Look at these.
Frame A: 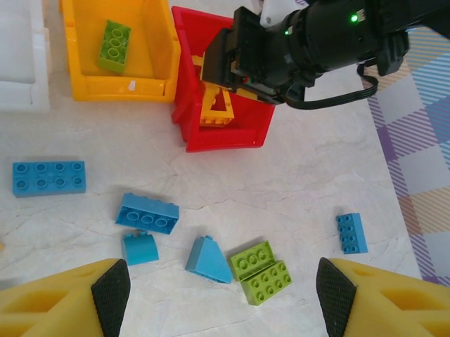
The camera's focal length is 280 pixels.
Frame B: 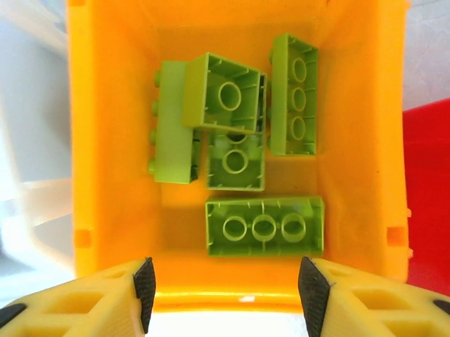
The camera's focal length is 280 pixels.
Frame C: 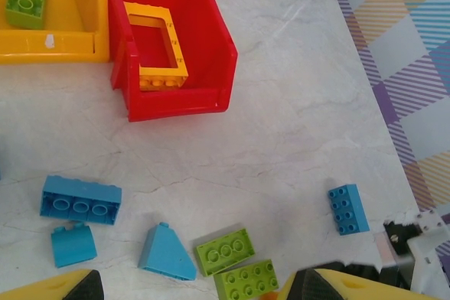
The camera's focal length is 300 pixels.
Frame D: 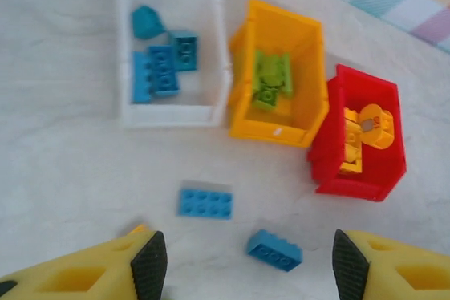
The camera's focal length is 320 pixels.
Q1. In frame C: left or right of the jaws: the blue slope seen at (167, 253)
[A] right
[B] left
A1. B

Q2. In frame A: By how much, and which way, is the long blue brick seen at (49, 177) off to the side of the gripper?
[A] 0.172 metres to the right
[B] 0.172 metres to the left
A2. B

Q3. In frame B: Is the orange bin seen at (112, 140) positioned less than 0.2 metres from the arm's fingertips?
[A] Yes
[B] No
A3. A

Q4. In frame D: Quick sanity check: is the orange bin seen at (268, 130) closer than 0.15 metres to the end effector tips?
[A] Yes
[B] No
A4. B

